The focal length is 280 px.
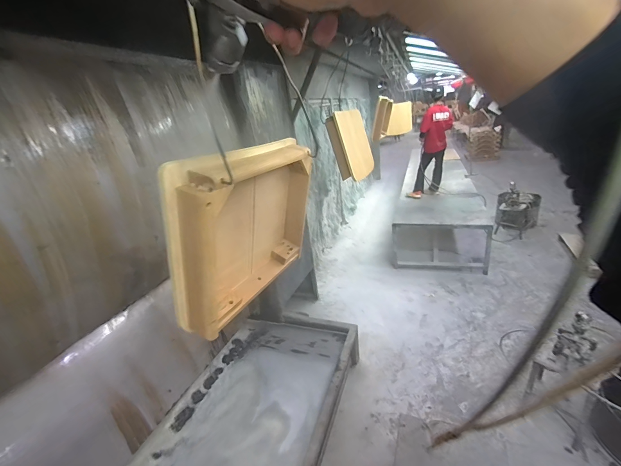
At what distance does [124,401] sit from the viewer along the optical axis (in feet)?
5.16

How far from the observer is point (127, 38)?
138.7cm

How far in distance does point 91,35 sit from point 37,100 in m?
0.54

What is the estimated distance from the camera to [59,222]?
1075 millimetres

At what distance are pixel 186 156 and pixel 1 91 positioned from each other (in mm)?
751

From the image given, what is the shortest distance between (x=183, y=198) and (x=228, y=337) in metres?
2.05

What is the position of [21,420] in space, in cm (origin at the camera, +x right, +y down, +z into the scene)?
(-125.8, 81.8, 124.1)

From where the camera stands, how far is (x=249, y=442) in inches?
67.96

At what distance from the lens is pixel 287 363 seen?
2203 millimetres

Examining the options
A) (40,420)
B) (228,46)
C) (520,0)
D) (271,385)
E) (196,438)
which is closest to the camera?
(520,0)

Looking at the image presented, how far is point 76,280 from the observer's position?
3.857 feet

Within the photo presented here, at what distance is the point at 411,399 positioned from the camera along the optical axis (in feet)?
7.13

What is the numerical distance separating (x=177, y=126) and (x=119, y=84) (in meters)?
0.33

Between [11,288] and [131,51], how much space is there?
3.786ft

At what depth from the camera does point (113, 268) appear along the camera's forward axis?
1.34m

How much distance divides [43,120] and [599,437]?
3.29m

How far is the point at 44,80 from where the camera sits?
1.04 meters

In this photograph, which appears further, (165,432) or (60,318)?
(165,432)

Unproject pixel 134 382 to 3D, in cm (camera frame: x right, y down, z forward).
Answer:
(-100.5, 85.5, 162.5)

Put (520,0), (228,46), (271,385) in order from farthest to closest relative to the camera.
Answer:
(271,385), (228,46), (520,0)

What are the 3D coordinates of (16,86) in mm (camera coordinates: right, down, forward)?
(-1003, -498, 972)

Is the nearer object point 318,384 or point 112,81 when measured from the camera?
point 112,81
